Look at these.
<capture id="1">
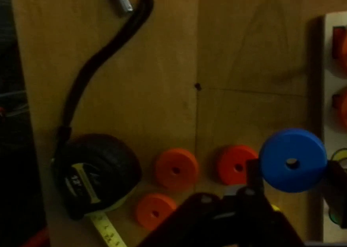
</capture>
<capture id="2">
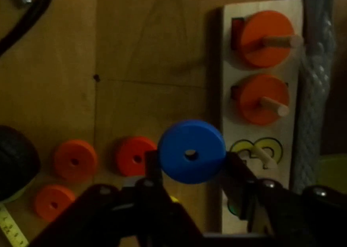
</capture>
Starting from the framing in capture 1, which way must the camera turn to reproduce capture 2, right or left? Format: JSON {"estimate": "right"}
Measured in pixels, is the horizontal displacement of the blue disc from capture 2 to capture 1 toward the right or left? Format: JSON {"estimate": "right"}
